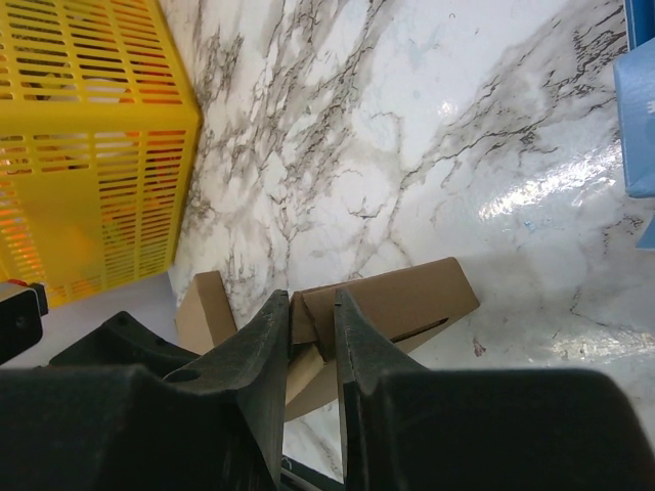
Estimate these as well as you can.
can u tell if the thin brown paper box at pixel (410, 304) is left or right of gripper
Reply in plain English.
To center on the thin brown paper box at pixel (410, 304), the arm must translate right.
Along the gripper's axis, how far is the basket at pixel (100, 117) ahead of the jaws? Reply in plain English.
Counting only the direction the gripper points, the basket is ahead of the jaw tips by 257 mm.
Is the fingertip distance to the cardboard at pixel (203, 319) shorter than 800 mm? Write 1 for yes and 0 for no.
1
What direction, left or right, puts the gripper in line with the basket? Reply in plain English.
The lateral correction needed for the basket is to the left.
